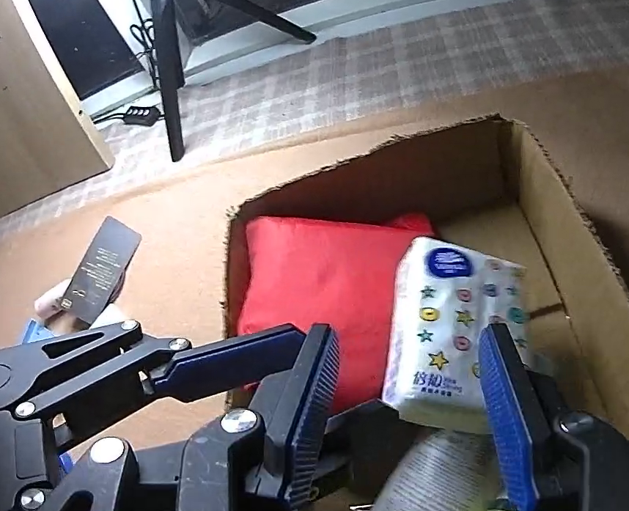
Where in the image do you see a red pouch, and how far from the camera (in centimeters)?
[317,284], 21.2 centimeters

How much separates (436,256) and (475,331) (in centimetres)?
3.6

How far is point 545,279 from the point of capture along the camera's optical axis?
22.0cm

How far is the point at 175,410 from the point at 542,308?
9.28 inches

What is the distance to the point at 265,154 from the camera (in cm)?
37.5

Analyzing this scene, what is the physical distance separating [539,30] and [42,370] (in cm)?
43.2

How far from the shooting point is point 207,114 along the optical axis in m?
0.46

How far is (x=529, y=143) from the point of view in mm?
203

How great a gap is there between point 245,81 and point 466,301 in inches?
15.18

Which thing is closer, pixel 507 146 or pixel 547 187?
pixel 547 187

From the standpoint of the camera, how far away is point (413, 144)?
0.757ft

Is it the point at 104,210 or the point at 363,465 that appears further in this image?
the point at 104,210

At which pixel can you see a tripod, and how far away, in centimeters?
[171, 64], 38.8 centimeters

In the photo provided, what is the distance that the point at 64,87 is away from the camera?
1.371ft

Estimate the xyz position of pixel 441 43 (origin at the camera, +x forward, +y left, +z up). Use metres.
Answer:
(0.374, -0.112, 0.196)

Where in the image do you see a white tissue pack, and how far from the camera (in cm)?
(457,320), 16.4 cm

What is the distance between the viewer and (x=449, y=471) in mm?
169

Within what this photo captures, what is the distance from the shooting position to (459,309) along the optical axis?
167mm

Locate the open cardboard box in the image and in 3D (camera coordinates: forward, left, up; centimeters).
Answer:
[559,225], at (19.5, -11.7, 1.3)

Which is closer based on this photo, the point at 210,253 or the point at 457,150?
the point at 457,150

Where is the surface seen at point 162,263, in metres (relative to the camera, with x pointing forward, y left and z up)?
(0.359, 0.126, -0.008)
